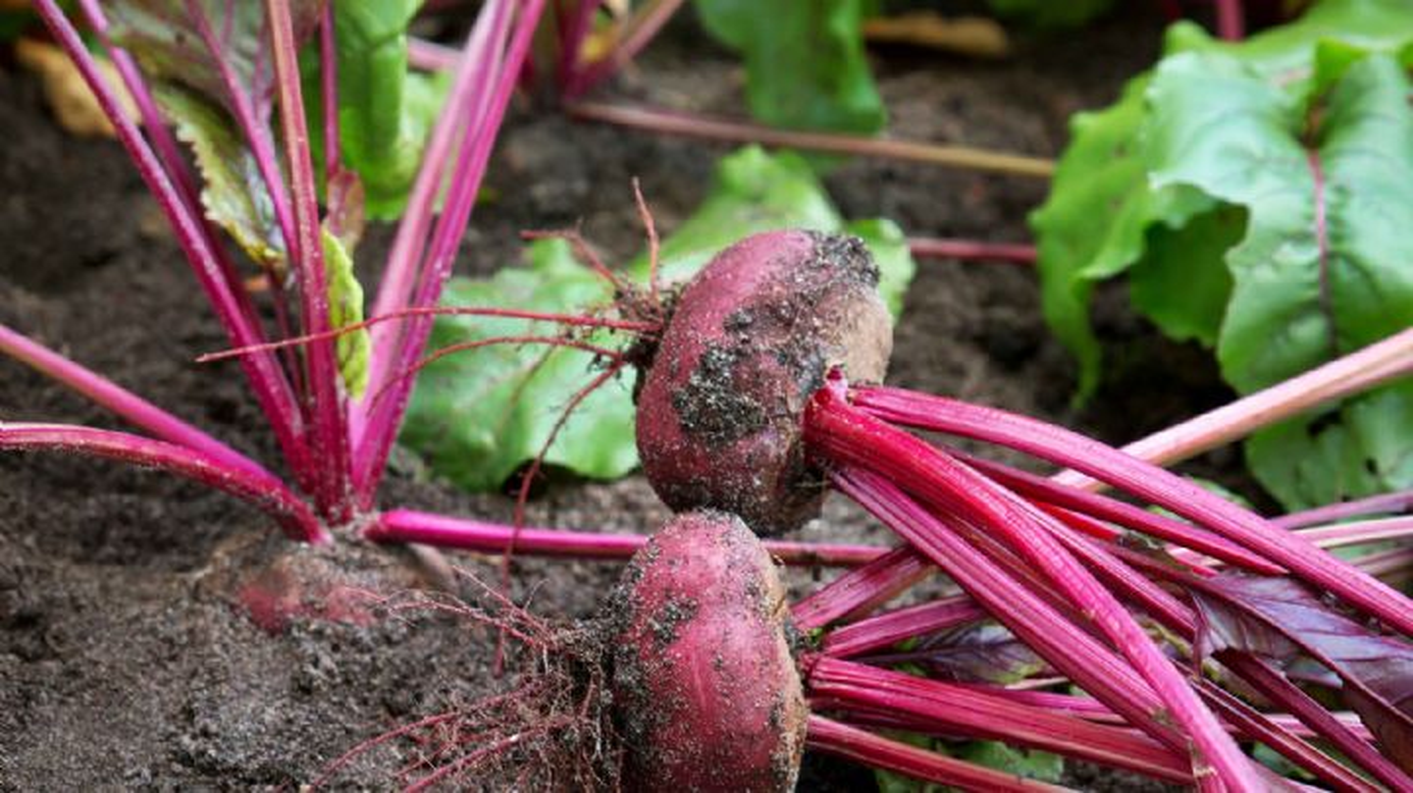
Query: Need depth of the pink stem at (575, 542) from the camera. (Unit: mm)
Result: I'd estimate 522mm.
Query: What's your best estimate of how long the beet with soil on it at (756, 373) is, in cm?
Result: About 7.1cm.
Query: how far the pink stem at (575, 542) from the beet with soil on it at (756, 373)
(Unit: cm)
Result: Somewhere around 7.2cm.
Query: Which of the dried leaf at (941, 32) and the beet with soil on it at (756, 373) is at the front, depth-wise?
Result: The beet with soil on it is closest.
